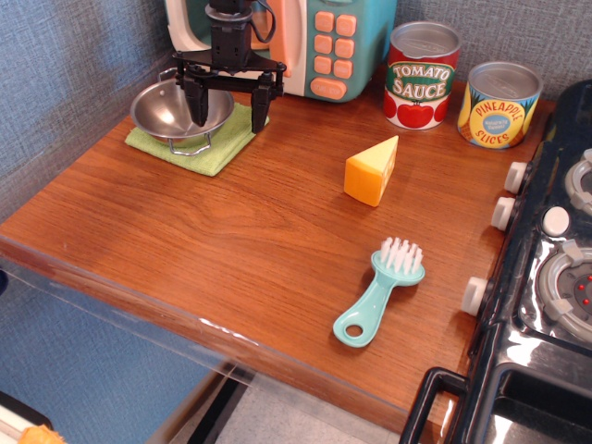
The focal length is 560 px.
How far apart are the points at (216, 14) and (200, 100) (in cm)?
8.4
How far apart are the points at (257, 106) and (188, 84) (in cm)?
6.6
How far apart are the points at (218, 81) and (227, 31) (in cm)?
5.2
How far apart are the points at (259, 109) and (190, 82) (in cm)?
6.7
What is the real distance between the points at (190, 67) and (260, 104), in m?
0.072
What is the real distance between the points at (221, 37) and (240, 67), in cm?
3.1
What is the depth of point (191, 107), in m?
0.528
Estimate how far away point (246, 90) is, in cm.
51.9
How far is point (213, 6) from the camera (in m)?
0.466
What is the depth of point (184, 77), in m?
0.509
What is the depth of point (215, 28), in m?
0.477
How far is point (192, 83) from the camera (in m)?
0.510
